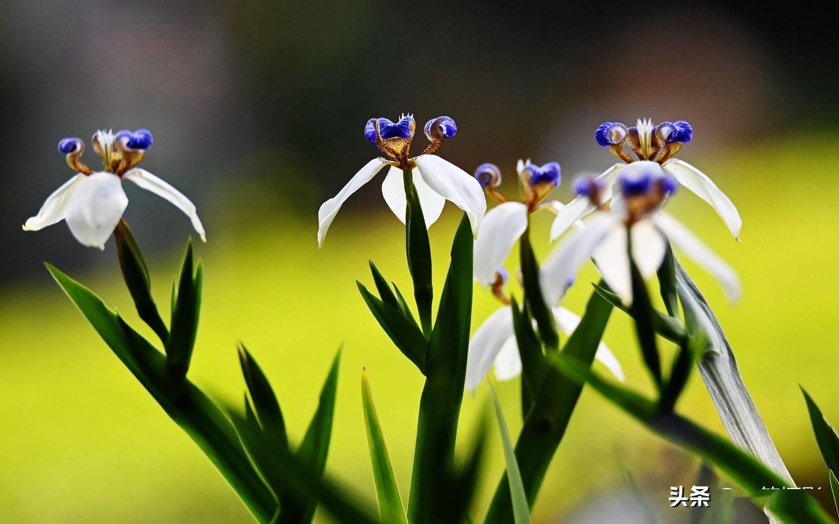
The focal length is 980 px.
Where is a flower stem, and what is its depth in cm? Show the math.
Position in the image: (418, 253)
Edge pixels: (408, 169), (428, 335)
Apparent span = √((428 - 408)² + (335 - 169)²) = 167 px
Actual span ≈ 7.3 cm
Depth = focal length × actual span / apparent span = 980 × 7.3 / 167 = 42.8 cm
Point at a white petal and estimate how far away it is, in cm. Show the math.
Position in the image: (573, 254)
Edge pixels: (543, 293), (607, 212)
Apparent span = √((607 - 543)² + (293 - 212)²) = 103 px
Actual span ≈ 3.4 cm
Depth = focal length × actual span / apparent span = 980 × 3.4 / 103 = 32.3 cm
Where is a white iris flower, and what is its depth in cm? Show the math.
Position in the image: (649, 153)
Edge pixels: (558, 212), (703, 173)
Apparent span = √((703 - 558)² + (212 - 173)²) = 150 px
Actual span ≈ 6.6 cm
Depth = focal length × actual span / apparent span = 980 × 6.6 / 150 = 43.1 cm
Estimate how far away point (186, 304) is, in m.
0.42
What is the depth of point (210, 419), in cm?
43.2
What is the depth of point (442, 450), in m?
0.40
